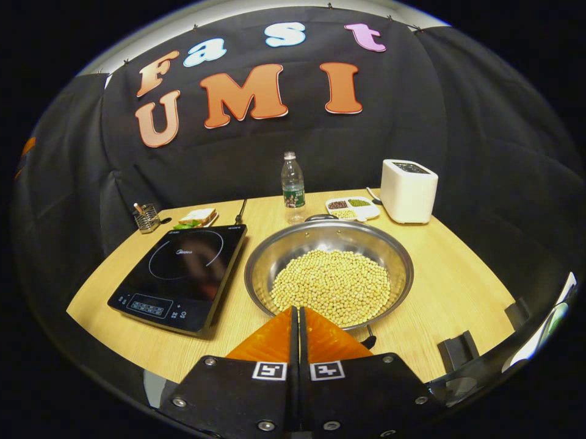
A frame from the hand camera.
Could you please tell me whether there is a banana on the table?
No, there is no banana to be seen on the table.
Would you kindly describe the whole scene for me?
A gripper with orange fingers faces a light wooden table set against a black curtain with colourful letters on it. On the table are a black cooktop, a wide metal pan full of pale yellow beans, a bottle, a small divided dish and a white appliance, among other things.
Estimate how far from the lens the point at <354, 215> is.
roughly 555 mm
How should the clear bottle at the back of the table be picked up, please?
Grip it gently around its body and keep it upright, without squeezing hard enough to crush it.
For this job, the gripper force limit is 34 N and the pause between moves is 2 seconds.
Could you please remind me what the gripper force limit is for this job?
The gripper force limit is 34 N.
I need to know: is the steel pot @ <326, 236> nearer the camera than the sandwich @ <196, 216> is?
yes
